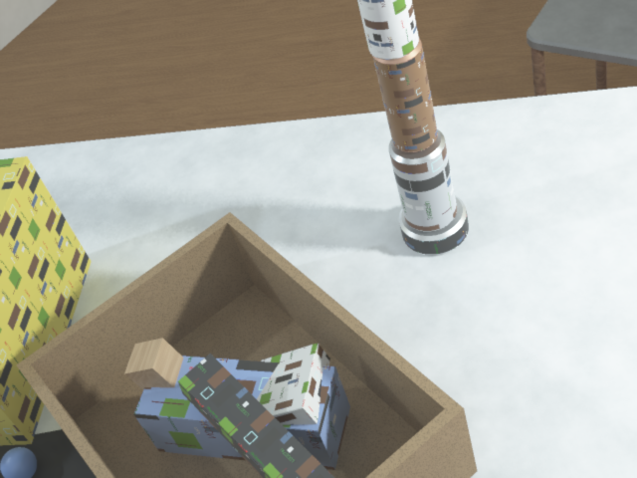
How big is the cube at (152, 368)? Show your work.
True size ≈ 5.7 cm
Edge pixels: (147, 387), (162, 337)
Apparent size = √((162 − 147)² + (387 − 337)²) = 52 px
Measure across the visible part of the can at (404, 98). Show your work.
True size ≈ 5.2 cm
Edge pixels: (383, 103), (430, 92)
Apparent size = √((430 − 383)² + (103 − 92)²) = 48 px
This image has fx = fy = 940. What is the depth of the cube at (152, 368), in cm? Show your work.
Distance from the camera = focal length × true size ÷ apparent size = 940 × 5.7 ÷ 52 = 103.0 cm
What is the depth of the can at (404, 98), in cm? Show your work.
Distance from the camera = focal length × true size ÷ apparent size = 940 × 5.2 ÷ 48 = 101.8 cm
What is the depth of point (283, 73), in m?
3.008
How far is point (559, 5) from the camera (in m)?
2.158
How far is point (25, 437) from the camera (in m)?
1.108
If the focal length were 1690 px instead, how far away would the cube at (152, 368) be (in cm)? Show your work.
Distance from the camera = focal length × true size ÷ apparent size = 1690 × 5.7 ÷ 52 = 185.2 cm
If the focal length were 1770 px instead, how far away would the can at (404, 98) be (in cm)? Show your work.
Distance from the camera = focal length × true size ÷ apparent size = 1770 × 5.2 ÷ 48 = 191.8 cm
